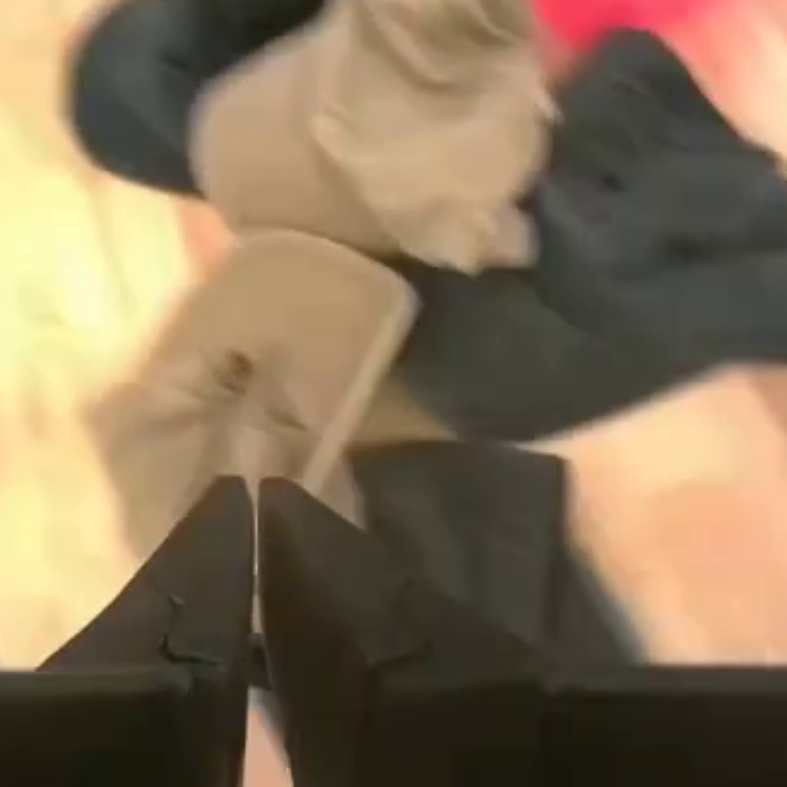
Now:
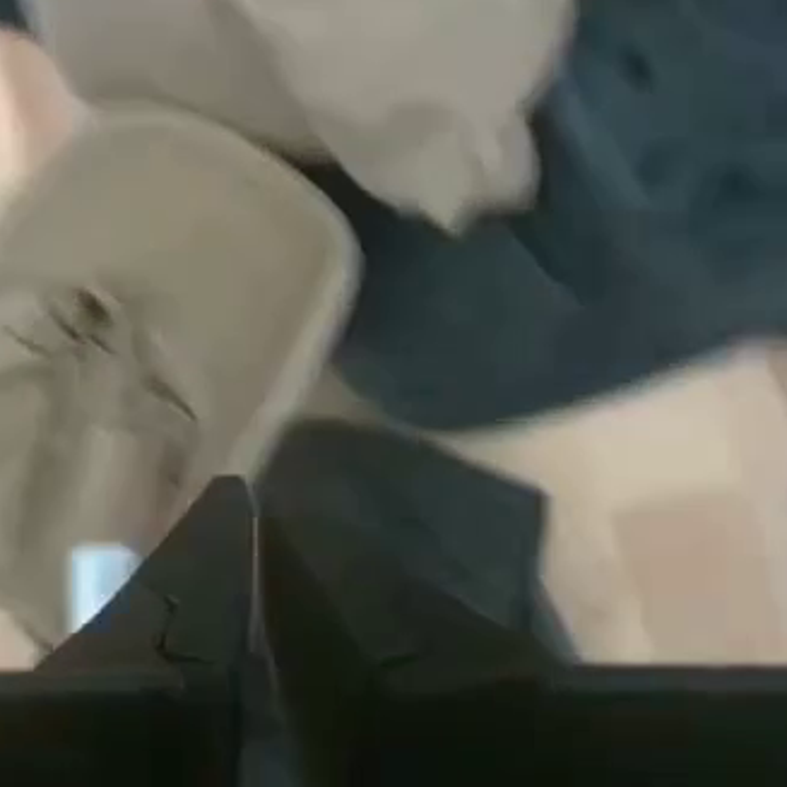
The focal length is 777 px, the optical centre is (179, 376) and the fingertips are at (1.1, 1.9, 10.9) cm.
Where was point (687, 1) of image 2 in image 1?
[639, 140]
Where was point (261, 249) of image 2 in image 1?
[347, 308]
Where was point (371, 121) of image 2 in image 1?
[413, 213]
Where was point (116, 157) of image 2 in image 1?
[254, 262]
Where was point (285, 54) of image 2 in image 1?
[359, 181]
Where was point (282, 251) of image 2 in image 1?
[360, 307]
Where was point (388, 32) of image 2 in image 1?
[419, 159]
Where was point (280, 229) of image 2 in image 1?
[359, 293]
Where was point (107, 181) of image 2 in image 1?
[250, 279]
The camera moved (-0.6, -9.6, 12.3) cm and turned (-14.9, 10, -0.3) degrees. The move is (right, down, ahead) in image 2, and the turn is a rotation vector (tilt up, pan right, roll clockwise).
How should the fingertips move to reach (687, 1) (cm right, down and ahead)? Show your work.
Same point in image 1: (639, 140)
Lens distortion: small
Corrected for the turn = (639, 140) rotated by (14.9, -10, 0.3) degrees = (514, -70)
Parallax in x = 514 - 687 = -173 px
Pixels from centre = 514 - 179 = 335 px
Depth = (focal length × move right - pixels from centre × move ahead) / parallax = (777 × (-0.6) - 335 × 12.3) / (-173) = (-466.2 - 4120.5) / (-173) = -4586.7 / (-173) = 26.5 cm
Right of the camera ≈ 17.6 cm
Down from the camera ≈ -13.0 cm
From the fingertips = (right, down, depth) - fingertips = (17.6, -13.0, 26.5) - (1.1, 1.9, 10.9) = (16.5, -14.9, 15.6) cm
Between the fingers? no
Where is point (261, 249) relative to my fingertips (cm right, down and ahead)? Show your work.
Same point in image 1: (347, 308)
Lens distortion: small
Corrected for the turn = (347, 308) rotated by (14.9, -10, 0.3) degrees = (215, 99)
Parallax in y = 99 - 249 = -150 px
Pixels from centre = 99 - 376 = -277 px
Depth = (focal length × move down - pixels from centre × move ahead) / parallax = (777 × (-9.6) - (-277) × 12.3) / (-150) = (-7459.2 - (-3407.1)) / (-150) = -4052.1 / (-150) = 27.0 cm
Right of the camera = (x - centre x) × depth / focal length = (261 - 179) × 27.0 / 777 = 2.8 cm
Down from the camera = (y - centre y) × depth / focal length = (249 - 376) × 27.0 / 777 = -4.4 cm
From the fingertips = (right, down, depth) - fingertips = (2.8, -4.4, 27.0) - (1.1, 1.9, 10.9) = (1.7, -6.3, 16.1) cm
Between the fingers? no
